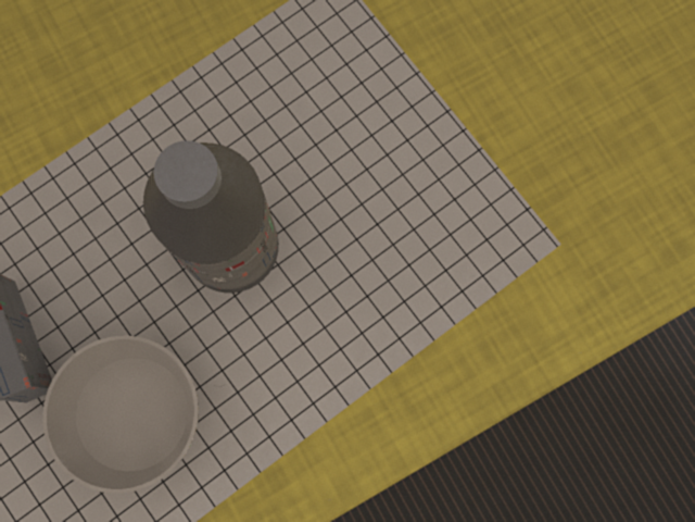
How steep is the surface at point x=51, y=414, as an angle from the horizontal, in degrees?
about 77 degrees

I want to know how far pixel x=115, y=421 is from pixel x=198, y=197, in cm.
about 19.9 centimetres

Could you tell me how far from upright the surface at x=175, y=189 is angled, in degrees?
about 90 degrees

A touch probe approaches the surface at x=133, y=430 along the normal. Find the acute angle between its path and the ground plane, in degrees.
about 90 degrees

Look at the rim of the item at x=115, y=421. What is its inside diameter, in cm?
about 8.8 centimetres

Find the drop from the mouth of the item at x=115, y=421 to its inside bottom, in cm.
about 2.7 centimetres

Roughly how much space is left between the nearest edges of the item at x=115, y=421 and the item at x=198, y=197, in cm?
about 4.6 centimetres

